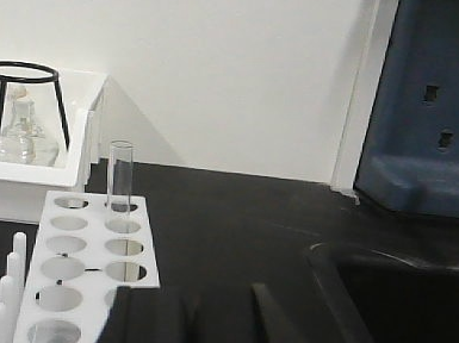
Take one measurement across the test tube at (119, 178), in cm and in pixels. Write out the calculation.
Physical span ≈ 5.9 cm
Opposite edges: (118, 231), (121, 141)
Apparent span = √((121 − 118)² + (231 − 141)²) = 90 px
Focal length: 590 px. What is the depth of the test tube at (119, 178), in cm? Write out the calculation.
Distance from the camera = focal length × physical span / apparent span = 590 × 5.9 / 90 = 38.7 cm
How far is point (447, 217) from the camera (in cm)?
69.9
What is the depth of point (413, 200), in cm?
68.3
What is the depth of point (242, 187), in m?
0.74
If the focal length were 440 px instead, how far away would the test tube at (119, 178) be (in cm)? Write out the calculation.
Distance from the camera = focal length × physical span / apparent span = 440 × 5.9 / 90 = 28.8 cm
